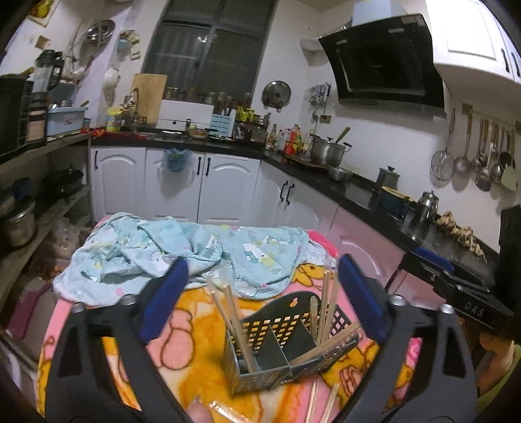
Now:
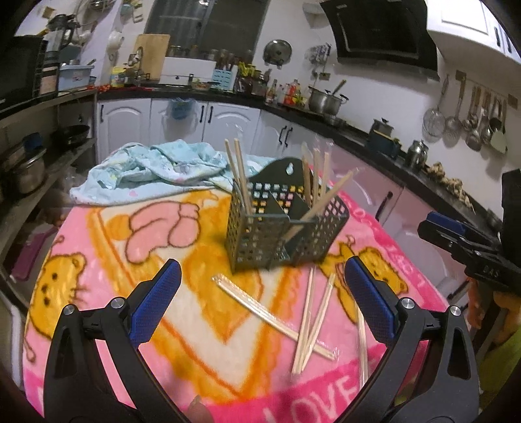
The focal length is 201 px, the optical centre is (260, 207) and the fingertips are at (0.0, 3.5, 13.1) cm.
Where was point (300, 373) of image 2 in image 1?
out of view
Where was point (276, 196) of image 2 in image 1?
[276, 328]
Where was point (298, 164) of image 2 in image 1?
[304, 296]
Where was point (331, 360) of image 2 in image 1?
out of view
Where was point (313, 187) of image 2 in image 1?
[320, 313]
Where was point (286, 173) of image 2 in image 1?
[290, 307]
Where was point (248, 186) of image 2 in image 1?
[244, 326]
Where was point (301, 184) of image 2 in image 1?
[306, 312]
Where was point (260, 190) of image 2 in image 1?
[258, 326]
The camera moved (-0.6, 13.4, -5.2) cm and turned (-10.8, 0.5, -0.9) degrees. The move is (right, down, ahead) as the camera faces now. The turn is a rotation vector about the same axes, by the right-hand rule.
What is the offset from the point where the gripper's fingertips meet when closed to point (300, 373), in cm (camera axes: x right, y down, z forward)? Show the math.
Same point in image 1: out of view, so can't triangulate
Depth by eye ≈ 17.2 cm
Right of the camera ≈ 4.7 cm
Down from the camera ≈ 19.5 cm
From the fingertips = (right, down, depth) − fingertips = (4.7, 19.5, 17.2) − (0.0, 3.5, 13.1) = (4.7, 16.0, 4.1) cm
Between the fingers? no
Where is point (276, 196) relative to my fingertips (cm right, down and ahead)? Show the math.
Same point in image 1: (276, 328)
Lens distortion: too large to triangulate
Depth by eye ≈ 32.1 cm
Right of the camera = (x − centre x) × depth ÷ focal length = (276 − 260) × 32.1 ÷ 201 = 2.6 cm
Down from the camera = (y − centre y) × depth ÷ focal length = (196 − 207) × 32.1 ÷ 201 = -1.8 cm
From the fingertips = (right, down, depth) − fingertips = (2.6, -1.8, 32.1) − (0.0, 3.5, 13.1) = (2.6, -5.3, 19.0) cm
Between the fingers? no
